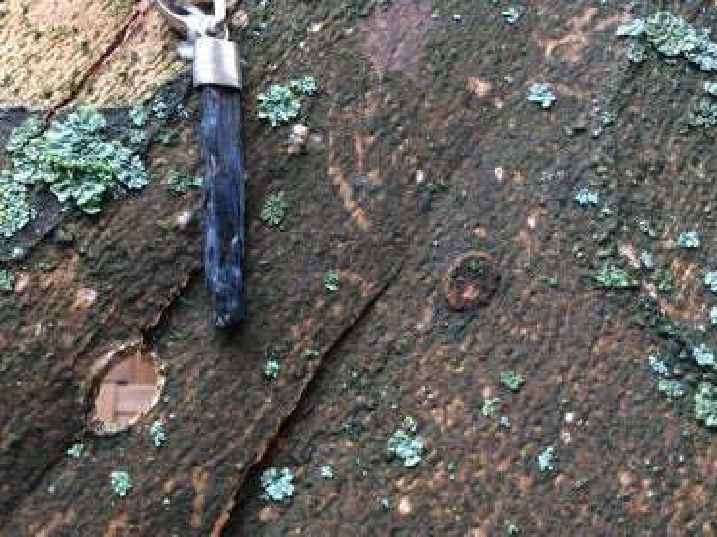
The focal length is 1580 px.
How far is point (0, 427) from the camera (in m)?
0.18
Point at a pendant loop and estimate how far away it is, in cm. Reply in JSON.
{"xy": [186, 8], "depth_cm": 19.8}
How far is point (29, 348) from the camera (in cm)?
18.6
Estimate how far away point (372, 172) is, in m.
0.19
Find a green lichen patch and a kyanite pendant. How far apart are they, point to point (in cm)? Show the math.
Green lichen patch: at (76, 161), depth ~ 19.0 cm
Kyanite pendant: at (213, 136), depth ~ 18.8 cm
Offset in the image plane ~ 1.7 cm
Depth offset = 19.0 - 18.8 = 0.2 cm
Total distance = sqrt(offset in the image plane**2 + depth offset**2) = sqrt(1.7**2 + 0.2**2) = 1.7 cm
